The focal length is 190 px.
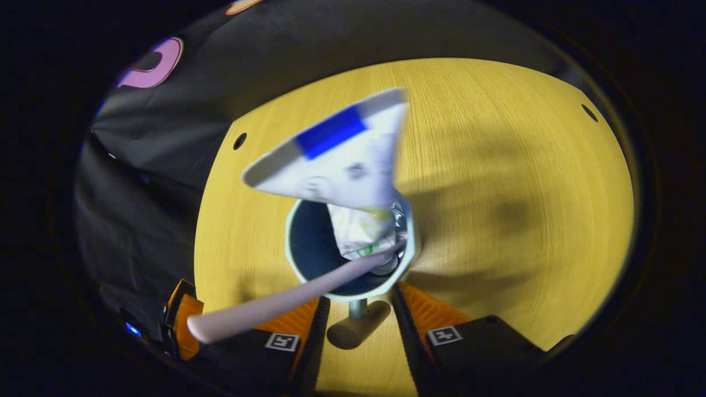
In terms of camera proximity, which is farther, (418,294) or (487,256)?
(487,256)

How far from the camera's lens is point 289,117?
325 millimetres

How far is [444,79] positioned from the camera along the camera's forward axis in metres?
0.238

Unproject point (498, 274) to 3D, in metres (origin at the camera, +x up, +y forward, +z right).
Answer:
(-0.089, 0.140, 0.155)

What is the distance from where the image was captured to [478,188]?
0.585 feet

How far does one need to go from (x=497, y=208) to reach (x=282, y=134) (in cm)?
35.8

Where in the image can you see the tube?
(344, 160)

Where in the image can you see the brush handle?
[261, 307]

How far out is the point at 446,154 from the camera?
0.670ft

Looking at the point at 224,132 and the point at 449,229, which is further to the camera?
the point at 224,132

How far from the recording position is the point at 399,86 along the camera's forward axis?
0.265 m

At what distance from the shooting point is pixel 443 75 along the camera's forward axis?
241 mm

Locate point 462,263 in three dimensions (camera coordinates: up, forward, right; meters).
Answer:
(-0.075, 0.161, 0.114)

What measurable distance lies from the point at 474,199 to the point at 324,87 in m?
0.355

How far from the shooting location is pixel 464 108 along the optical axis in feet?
0.704

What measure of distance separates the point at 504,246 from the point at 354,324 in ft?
0.565

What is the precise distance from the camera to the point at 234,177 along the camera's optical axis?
1.083 ft

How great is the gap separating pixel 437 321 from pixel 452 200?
0.483 ft

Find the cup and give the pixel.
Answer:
[308, 266]

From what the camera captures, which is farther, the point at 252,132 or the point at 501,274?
the point at 252,132
